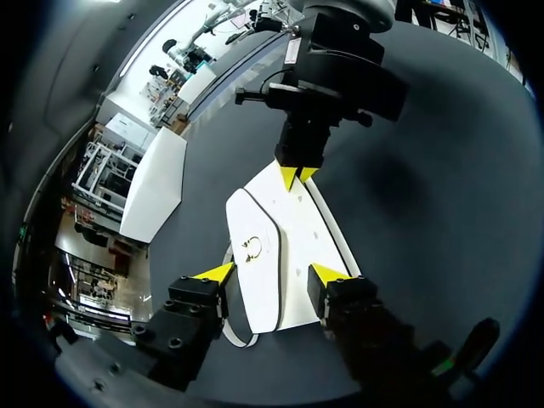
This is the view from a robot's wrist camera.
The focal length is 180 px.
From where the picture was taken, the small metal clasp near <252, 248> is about 203 millimeters away.
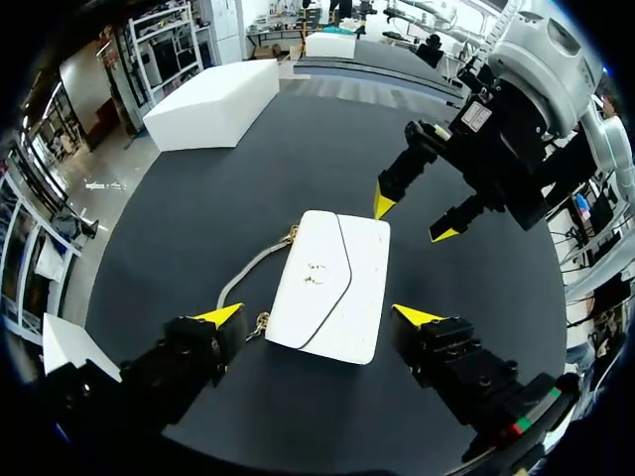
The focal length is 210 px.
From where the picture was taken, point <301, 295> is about 250 millimeters away.
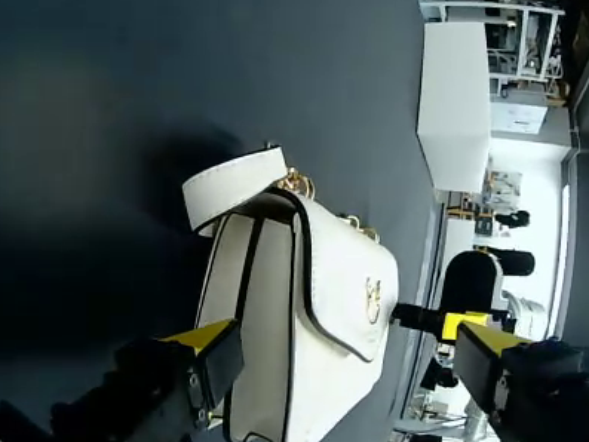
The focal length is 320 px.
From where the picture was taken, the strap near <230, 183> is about 121 millimeters away.
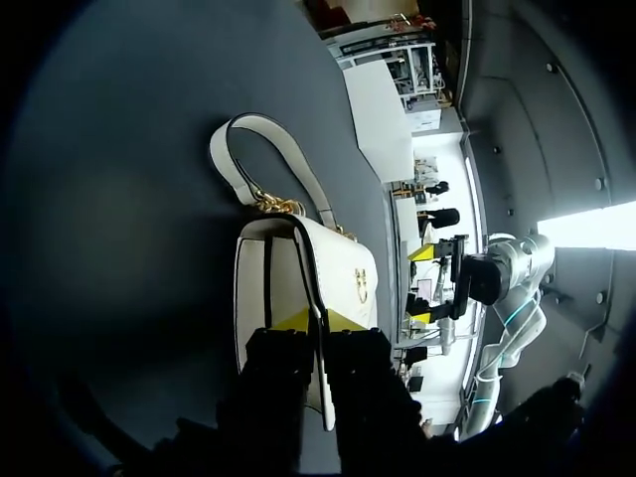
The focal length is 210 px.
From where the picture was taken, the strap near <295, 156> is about 203 millimeters away.
